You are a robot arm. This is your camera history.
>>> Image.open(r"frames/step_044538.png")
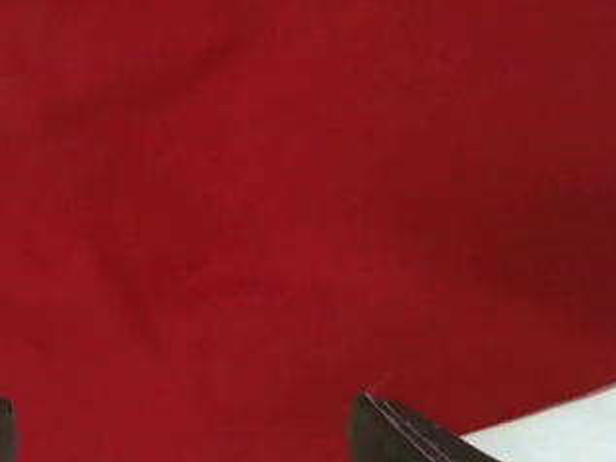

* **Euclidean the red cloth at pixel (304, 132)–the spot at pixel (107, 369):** 128 mm
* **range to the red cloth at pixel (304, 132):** 286 mm
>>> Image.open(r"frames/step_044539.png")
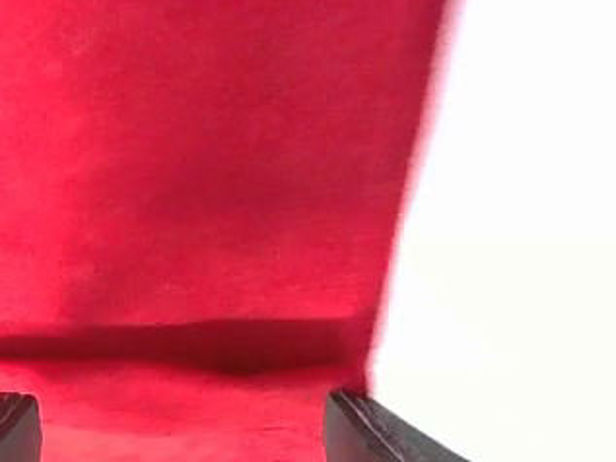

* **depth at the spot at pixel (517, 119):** 126 mm
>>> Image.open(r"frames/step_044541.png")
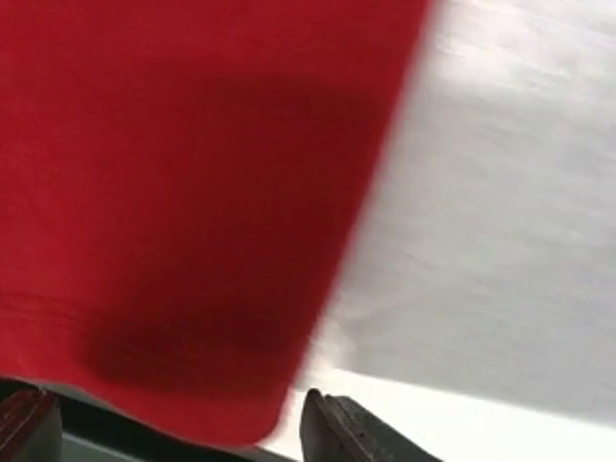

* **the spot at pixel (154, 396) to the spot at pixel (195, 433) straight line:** 12 mm
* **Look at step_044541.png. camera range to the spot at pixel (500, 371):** 152 mm
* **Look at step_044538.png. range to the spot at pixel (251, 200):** 292 mm
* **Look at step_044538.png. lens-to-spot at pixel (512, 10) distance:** 267 mm
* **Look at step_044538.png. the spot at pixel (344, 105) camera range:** 282 mm
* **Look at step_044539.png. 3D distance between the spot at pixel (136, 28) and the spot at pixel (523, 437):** 123 mm
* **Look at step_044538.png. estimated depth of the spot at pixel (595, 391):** 282 mm
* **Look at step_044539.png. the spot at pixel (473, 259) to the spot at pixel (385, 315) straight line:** 21 mm
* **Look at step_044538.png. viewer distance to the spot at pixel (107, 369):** 315 mm
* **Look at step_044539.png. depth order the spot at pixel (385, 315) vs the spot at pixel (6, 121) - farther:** The spot at pixel (385, 315)
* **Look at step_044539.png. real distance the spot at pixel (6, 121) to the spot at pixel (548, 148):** 89 mm
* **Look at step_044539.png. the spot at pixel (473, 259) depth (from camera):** 144 mm
